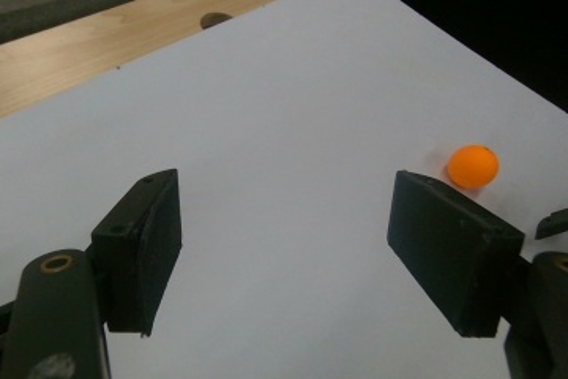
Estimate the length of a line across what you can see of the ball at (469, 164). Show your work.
Real span ≈ 3.9 cm
Edge pixels: (456, 151), (488, 183)
Span in the image = √((488 - 456)² + (183 - 151)²) = 45 px
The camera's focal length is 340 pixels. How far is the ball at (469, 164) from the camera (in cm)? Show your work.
Depth = focal length × real span / span in the image = 340 × 3.9 / 45 = 29.5 cm
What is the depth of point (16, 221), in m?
0.23
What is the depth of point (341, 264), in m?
0.26
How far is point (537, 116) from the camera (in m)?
0.41
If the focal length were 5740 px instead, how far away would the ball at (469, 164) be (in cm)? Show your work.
Depth = focal length × real span / span in the image = 5740 × 3.9 / 45 = 497.5 cm
